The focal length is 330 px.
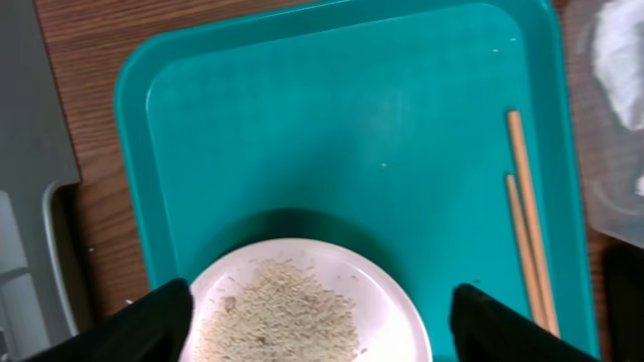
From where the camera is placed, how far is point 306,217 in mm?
239

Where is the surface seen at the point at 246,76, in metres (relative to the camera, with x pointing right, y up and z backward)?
(-0.055, 0.075, -0.234)

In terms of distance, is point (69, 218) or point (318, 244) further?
point (69, 218)

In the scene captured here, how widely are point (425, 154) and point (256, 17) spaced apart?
0.148 meters

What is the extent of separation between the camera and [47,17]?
24.2 centimetres

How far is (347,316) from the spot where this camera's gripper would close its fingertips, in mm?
151

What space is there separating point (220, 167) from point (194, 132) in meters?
0.032

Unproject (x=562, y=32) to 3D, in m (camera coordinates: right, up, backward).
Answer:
(0.166, 0.103, -0.223)

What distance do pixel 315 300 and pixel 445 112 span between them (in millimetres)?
161

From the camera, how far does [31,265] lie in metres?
0.201

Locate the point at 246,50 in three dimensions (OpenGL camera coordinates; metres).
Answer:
(-0.055, 0.094, -0.233)

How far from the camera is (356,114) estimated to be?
23.2 centimetres

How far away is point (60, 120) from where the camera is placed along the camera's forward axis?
23.9cm

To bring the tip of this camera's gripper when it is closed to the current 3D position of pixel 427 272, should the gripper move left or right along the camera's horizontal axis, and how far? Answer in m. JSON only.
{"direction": "right", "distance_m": 0.077}

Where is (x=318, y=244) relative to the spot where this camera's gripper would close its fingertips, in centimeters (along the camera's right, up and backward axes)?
(-0.2, -0.8, -12.2)

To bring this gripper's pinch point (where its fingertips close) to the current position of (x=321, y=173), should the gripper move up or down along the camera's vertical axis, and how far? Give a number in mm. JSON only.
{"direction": "up", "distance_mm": 40}

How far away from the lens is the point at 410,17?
225 millimetres

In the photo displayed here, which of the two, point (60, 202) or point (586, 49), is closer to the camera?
point (586, 49)

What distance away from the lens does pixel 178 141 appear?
0.790 feet

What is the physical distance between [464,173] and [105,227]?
0.896 ft

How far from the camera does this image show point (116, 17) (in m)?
0.239

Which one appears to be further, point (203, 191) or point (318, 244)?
point (203, 191)

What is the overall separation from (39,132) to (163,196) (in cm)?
9.0

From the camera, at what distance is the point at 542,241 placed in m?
0.230

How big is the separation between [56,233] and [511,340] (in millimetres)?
280
